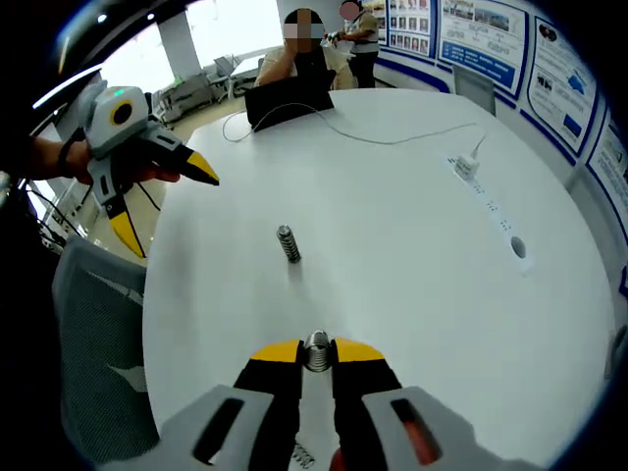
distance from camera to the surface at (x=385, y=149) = 34.8 cm
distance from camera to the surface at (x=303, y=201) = 29.1 cm
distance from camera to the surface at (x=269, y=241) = 26.0 cm
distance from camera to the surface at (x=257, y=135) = 42.3 cm
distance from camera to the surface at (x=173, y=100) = 261.3 cm
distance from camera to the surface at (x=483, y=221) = 24.6 cm
